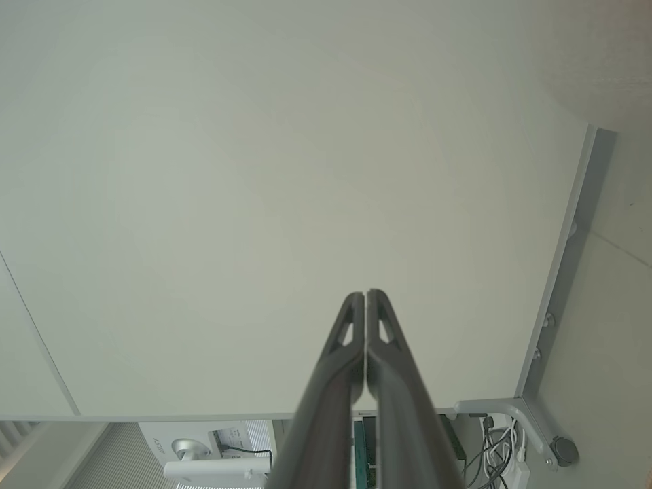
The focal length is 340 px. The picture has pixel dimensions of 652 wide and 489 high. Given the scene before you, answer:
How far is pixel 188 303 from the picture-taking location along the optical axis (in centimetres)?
75.0

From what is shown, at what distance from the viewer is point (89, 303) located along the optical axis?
748mm

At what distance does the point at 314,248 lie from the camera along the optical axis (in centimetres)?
69.7

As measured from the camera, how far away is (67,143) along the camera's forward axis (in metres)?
0.630

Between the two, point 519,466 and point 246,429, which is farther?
point 246,429

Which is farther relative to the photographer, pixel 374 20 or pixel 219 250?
pixel 219 250

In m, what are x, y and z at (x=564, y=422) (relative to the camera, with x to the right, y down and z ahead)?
(0.589, 0.439, 0.717)

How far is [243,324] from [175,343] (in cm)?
16.7

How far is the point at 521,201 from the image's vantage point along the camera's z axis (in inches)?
25.23

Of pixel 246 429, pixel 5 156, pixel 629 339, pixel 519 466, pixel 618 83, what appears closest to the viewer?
pixel 618 83

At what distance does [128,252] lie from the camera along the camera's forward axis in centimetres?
70.6

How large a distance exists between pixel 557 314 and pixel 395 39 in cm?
72.9

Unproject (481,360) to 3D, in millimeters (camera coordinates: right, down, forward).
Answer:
(393, 294, 782)

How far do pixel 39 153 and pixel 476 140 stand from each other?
781 mm

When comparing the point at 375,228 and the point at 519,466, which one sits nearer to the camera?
the point at 375,228

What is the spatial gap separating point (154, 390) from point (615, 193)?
3.713 feet

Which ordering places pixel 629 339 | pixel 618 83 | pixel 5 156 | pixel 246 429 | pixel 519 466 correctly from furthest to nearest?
pixel 246 429, pixel 519 466, pixel 5 156, pixel 629 339, pixel 618 83

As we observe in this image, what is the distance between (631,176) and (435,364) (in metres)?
0.572

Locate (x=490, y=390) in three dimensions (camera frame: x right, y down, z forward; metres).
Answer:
(0.441, 0.391, 0.816)

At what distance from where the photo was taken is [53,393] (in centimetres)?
83.9

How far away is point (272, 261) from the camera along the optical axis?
2.329ft

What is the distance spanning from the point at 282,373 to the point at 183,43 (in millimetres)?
694

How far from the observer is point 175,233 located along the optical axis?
693 millimetres
